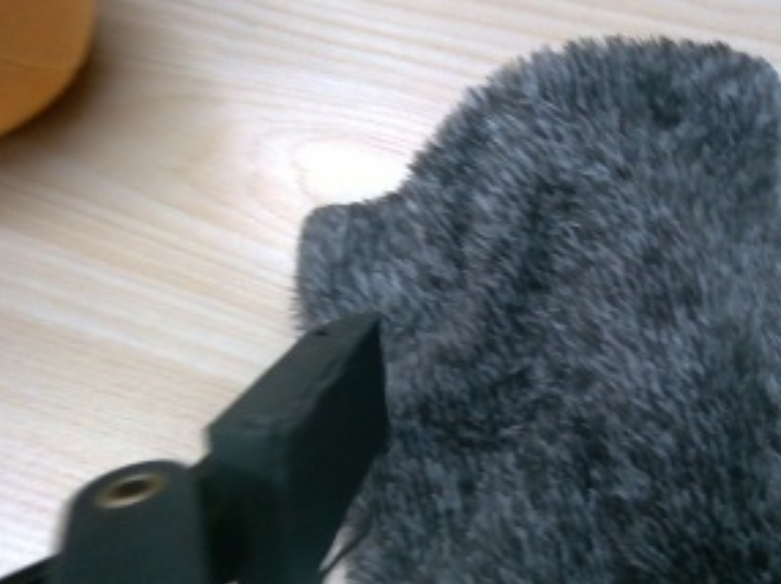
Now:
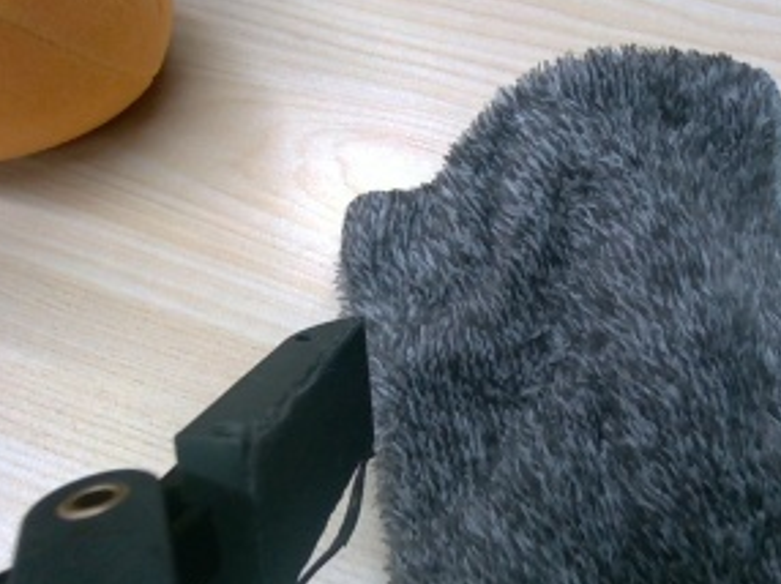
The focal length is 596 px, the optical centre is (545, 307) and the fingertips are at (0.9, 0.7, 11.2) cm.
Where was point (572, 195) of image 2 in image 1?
[552, 212]
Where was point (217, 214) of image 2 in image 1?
[159, 228]
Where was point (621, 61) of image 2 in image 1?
[605, 55]
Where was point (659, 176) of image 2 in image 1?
[650, 188]
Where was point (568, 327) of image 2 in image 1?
[550, 360]
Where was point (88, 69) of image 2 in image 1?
out of view
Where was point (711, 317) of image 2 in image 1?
[709, 352]
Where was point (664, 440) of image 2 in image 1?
[659, 492]
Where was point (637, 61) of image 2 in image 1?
[624, 54]
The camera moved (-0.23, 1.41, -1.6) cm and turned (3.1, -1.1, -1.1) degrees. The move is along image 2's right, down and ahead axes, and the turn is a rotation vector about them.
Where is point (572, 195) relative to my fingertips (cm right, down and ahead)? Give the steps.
In image 1: (552, 212)
Lens distortion: small
Corrected for the turn = (552, 212) rotated by (-3.1, 1.1, 1.1) degrees = (565, 245)
Disparity in y = 245 - 195 = 50 px
Pixels from centre = 245 - 307 = -62 px
Depth = (focal length × move down - pixels from centre × move ahead) / disparity = (596 × 1.41 - (-62) × (-1.6)) / 50 = (840.36 - 99.2) / 50 = 741.16 / 50 = 14.8 cm
Right of the camera = (x - centre x) × depth / focal length = (572 - 545) × 14.8 / 596 = 0.7 cm
Down from the camera = (y - centre y) × depth / focal length = (195 - 307) × 14.8 / 596 = -2.8 cm
Offset = (right, down, depth) - fingertips = (0.7, -2.8, 14.8) - (0.9, 0.7, 11.2) = (-0.2, -3.5, 3.6) cm
Between the fingers? no
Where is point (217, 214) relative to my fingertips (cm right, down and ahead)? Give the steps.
In image 1: (159, 228)
Lens distortion: small
Corrected for the turn = (159, 228) rotated by (-3.1, 1.1, 1.1) degrees = (179, 254)
Disparity in y = 254 - 214 = 40 px
Pixels from centre = 254 - 307 = -53 px
Depth = (focal length × move down - pixels from centre × move ahead) / disparity = (596 × 1.41 - (-53) × (-1.6)) / 40 = (840.36 - 84.8) / 40 = 755.56 / 40 = 18.9 cm
Right of the camera = (x - centre x) × depth / focal length = (217 - 545) × 18.9 / 596 = -10.4 cm
Down from the camera = (y - centre y) × depth / focal length = (214 - 307) × 18.9 / 596 = -2.9 cm
Offset = (right, down, depth) - fingertips = (-10.4, -2.9, 18.9) - (0.9, 0.7, 11.2) = (-11.3, -3.6, 7.7) cm
Between the fingers? no
